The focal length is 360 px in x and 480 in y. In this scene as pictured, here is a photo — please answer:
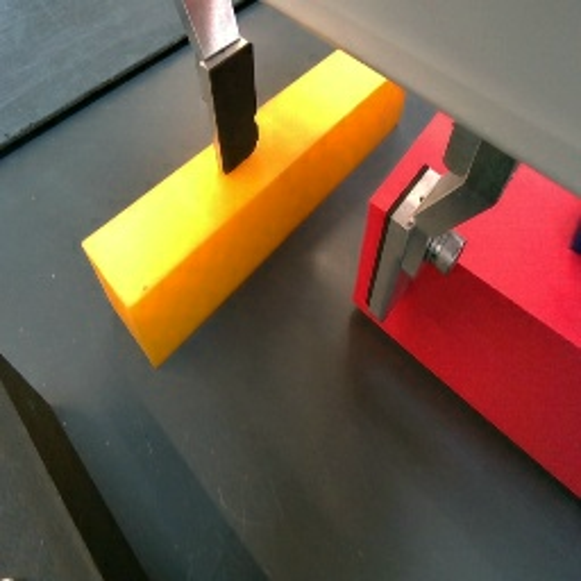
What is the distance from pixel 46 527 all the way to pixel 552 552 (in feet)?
0.53

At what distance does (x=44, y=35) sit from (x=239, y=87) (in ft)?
0.61

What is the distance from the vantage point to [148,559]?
0.13 metres

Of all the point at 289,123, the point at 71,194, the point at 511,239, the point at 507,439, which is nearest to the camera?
the point at 511,239

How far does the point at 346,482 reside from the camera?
13.8 centimetres

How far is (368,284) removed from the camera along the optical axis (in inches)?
6.12

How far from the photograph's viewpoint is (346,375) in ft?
0.52

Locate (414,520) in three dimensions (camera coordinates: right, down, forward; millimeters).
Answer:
(49, 65, 131)

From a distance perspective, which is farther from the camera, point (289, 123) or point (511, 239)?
point (289, 123)

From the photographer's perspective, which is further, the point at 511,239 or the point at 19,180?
the point at 19,180

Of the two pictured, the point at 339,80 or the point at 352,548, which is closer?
the point at 352,548

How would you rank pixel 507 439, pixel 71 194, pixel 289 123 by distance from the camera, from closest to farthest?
pixel 507 439 < pixel 289 123 < pixel 71 194

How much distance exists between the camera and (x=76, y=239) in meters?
0.20

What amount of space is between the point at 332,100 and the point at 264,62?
117 mm

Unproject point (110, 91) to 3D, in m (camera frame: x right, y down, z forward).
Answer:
(-0.131, -0.112, 0.264)

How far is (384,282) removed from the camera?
12.1 centimetres

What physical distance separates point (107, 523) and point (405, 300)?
126mm

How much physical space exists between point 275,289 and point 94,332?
0.293 ft

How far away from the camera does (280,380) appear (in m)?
0.16

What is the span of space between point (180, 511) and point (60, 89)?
0.23m

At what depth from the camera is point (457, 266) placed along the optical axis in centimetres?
11.9

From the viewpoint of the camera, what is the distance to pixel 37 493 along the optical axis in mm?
91

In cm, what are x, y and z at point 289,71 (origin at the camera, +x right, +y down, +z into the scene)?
(0.4, -12.9, 27.7)
